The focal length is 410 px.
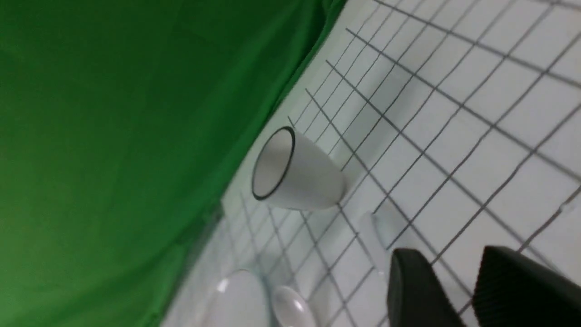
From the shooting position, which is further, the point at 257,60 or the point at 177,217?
the point at 177,217

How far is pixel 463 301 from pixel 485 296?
171 mm

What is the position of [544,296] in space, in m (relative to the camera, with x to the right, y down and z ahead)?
(0.052, 0.027, 0.088)

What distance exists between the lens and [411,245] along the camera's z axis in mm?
314

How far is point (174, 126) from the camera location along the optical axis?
654 millimetres

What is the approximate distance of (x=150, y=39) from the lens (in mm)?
590

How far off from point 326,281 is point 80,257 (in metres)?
0.531

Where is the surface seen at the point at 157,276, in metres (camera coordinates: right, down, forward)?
(-0.263, 0.196, 0.771)

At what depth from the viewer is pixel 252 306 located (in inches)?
18.59

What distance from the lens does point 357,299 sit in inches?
13.55

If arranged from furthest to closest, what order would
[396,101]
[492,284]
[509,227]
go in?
1. [396,101]
2. [509,227]
3. [492,284]

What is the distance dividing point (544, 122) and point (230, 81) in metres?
0.472

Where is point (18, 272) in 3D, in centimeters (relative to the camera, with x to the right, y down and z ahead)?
(-48.3, 17.5, 71.2)

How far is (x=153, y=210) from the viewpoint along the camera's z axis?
2.335 feet

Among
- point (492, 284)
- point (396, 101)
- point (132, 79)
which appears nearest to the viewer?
point (492, 284)

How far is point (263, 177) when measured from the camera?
418 millimetres

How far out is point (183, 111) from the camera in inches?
25.43

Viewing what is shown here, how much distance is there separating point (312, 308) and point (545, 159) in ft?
0.784

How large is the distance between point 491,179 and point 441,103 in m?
0.095

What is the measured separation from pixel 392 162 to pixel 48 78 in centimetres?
50.4

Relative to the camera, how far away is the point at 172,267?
2.458 ft

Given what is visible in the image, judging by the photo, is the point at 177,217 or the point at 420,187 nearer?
the point at 420,187

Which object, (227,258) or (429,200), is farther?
(227,258)
